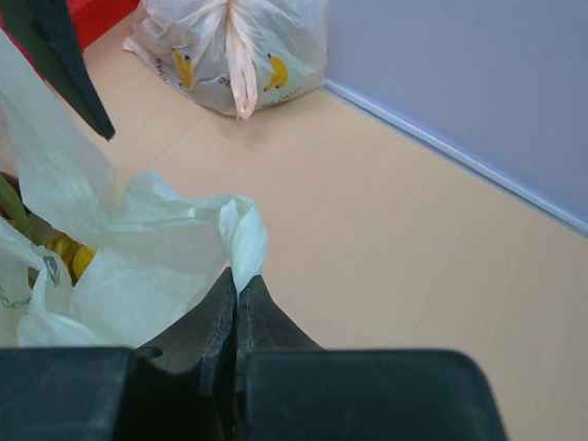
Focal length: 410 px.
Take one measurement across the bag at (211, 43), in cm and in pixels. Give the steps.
Physical span ≈ 29.8 cm
Edges: (124, 43), (326, 43)
Span in the image = 326 - 124 = 202 px
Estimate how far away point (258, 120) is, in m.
0.581
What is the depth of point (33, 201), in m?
0.258
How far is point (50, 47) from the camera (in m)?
0.183
